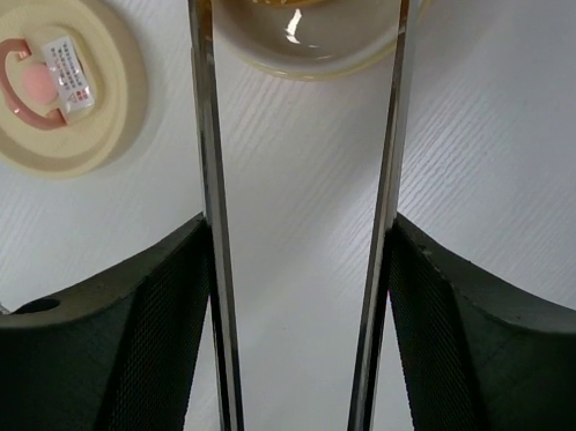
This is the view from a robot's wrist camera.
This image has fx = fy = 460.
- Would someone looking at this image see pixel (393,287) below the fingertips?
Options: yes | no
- yes
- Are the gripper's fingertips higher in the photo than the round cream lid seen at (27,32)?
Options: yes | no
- no
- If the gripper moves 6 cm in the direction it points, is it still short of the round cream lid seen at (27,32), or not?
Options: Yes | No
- Yes
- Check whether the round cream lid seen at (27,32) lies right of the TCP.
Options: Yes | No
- No
